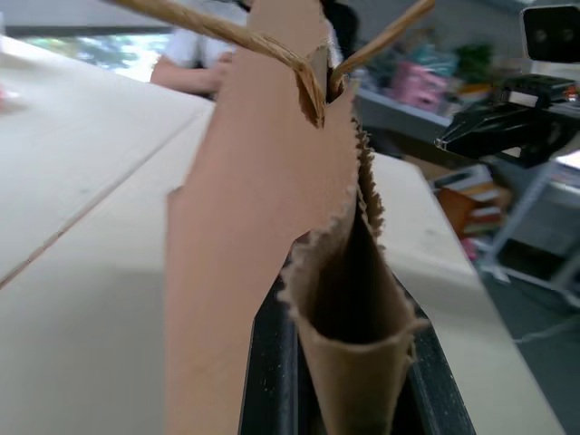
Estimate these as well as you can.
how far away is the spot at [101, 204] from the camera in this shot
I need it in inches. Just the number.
12.2
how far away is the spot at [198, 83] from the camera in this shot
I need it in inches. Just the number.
36.2
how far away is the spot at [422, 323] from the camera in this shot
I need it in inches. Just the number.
2.5
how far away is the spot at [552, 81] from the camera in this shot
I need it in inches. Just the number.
9.3
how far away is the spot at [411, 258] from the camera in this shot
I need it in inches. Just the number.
15.3
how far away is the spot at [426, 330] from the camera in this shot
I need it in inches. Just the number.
2.6
